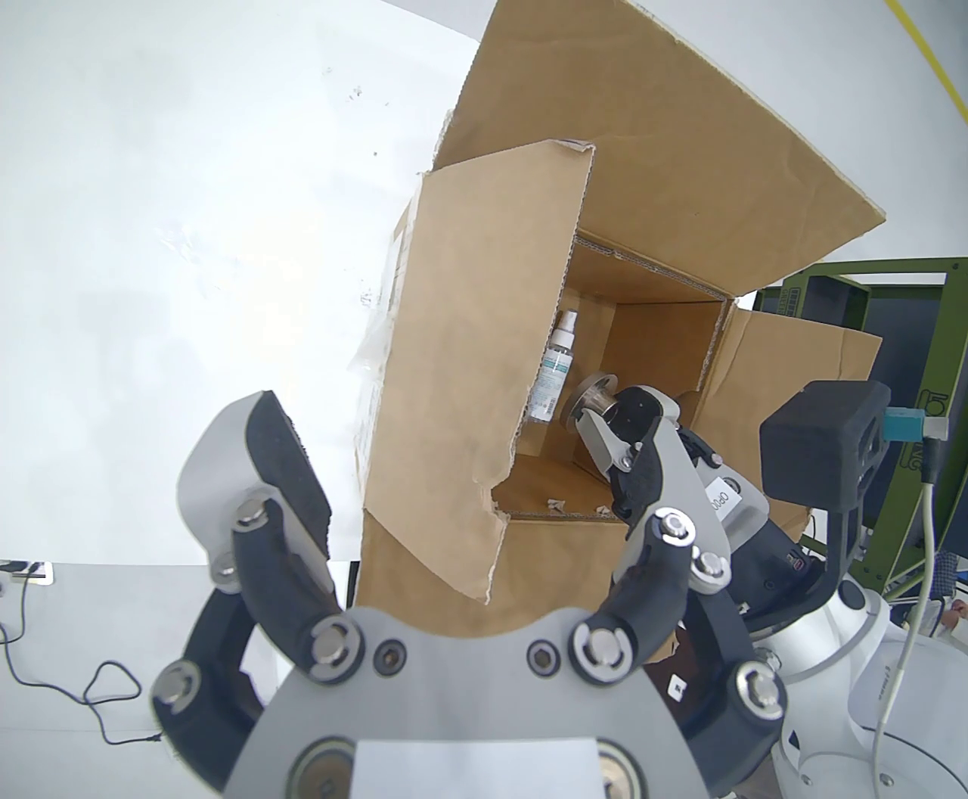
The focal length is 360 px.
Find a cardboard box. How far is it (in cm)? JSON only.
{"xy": [606, 175], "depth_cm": 22.2}
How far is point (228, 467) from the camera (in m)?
0.09
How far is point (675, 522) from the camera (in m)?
0.08
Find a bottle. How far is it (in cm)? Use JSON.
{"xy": [556, 362], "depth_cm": 42.7}
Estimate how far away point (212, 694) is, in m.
0.06
